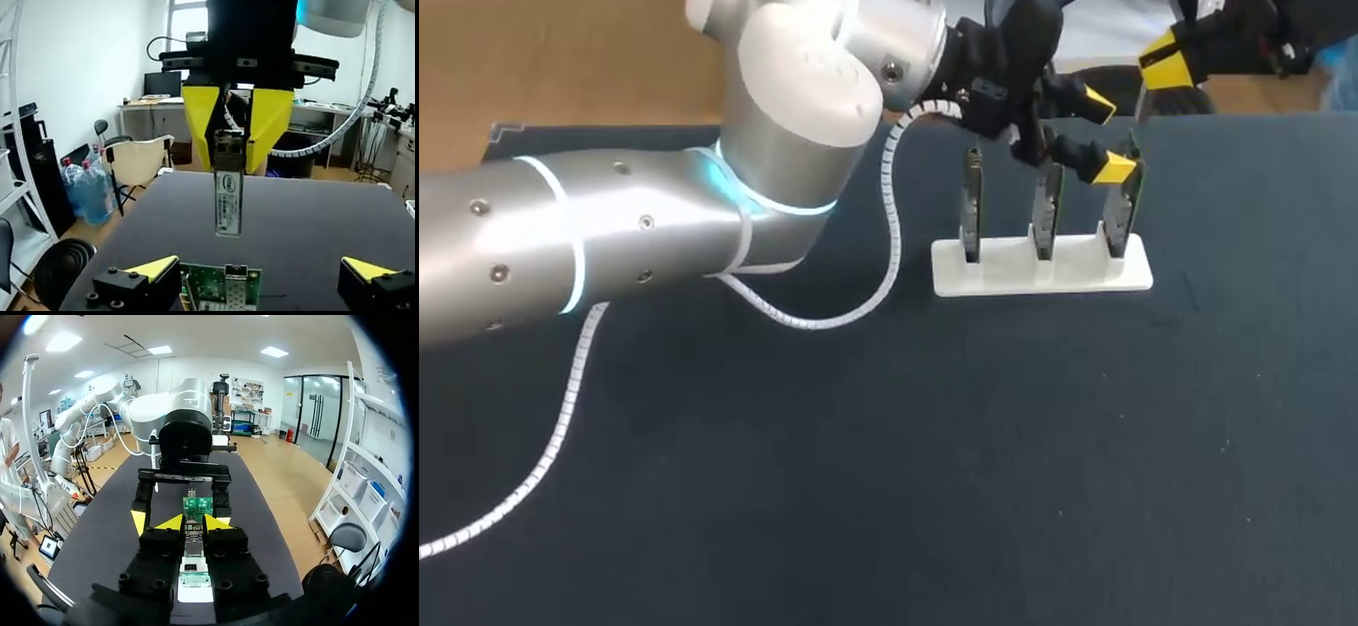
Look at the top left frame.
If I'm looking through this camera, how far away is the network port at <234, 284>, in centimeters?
13.3 cm
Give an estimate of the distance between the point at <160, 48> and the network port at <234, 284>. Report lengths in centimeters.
344.1 cm
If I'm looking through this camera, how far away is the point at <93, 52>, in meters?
2.077 m
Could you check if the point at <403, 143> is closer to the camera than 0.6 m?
nope
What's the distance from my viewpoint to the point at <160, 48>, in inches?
118.8 in
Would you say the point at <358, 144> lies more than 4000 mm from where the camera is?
nope
